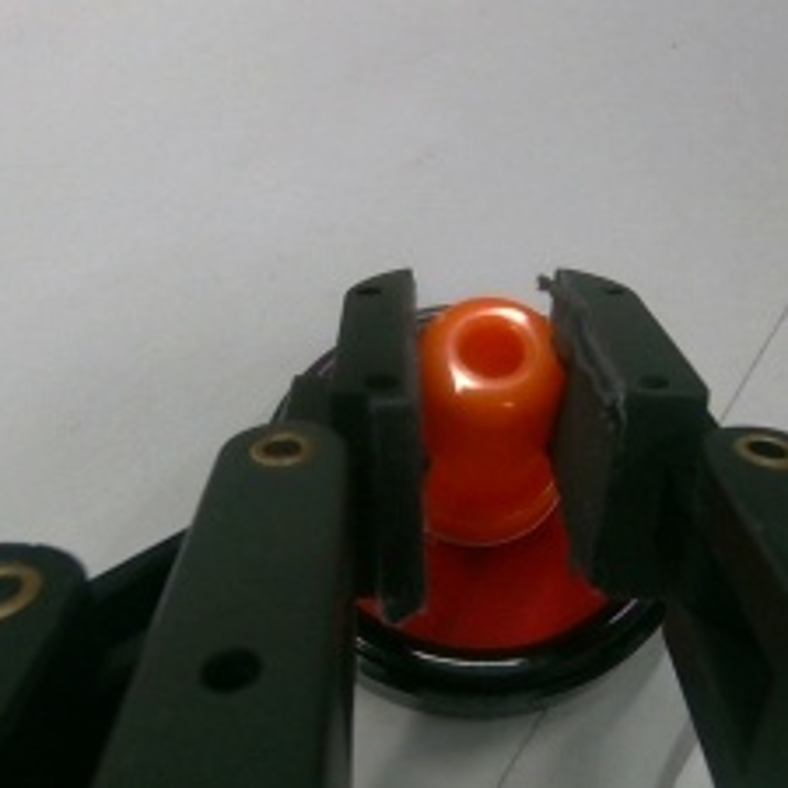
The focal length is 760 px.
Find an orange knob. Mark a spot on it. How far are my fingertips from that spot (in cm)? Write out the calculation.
Where the fingertips would meet: pixel (464, 380), depth ≈ 10.8 cm
Orange knob: pixel (488, 365), depth ≈ 10.0 cm
Ahead = object depth - fingertip depth = 10.0 - 10.8 = -0.8 cm
Right of the fingertips ≈ 0.3 cm
Down from the fingertips ≈ -0.2 cm
Total distance = √(ahead² + right² + down²) = √((-0.8)² + 0.3² + (-0.2)²) = 0.9 cm
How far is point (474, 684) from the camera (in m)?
0.10
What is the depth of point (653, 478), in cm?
7.9
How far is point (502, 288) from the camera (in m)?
0.15
